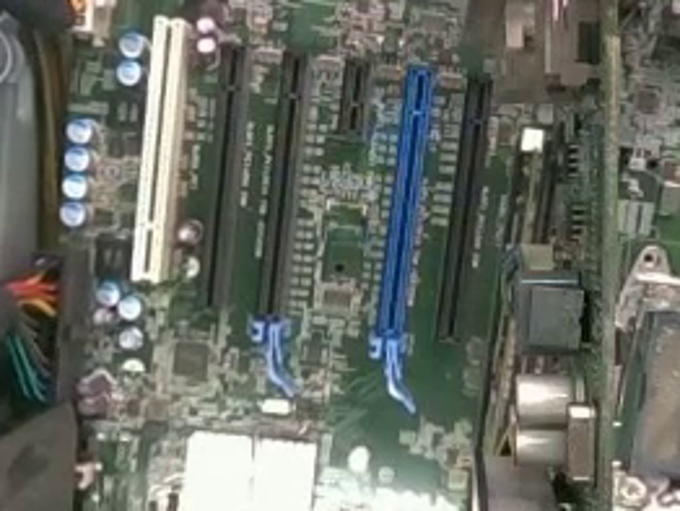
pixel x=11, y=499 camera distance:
29.4 cm
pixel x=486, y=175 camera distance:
34.7 cm
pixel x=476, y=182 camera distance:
34.7 cm
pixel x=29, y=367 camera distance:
33.2 cm
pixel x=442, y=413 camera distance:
35.5 cm
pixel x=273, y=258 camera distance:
35.3 cm
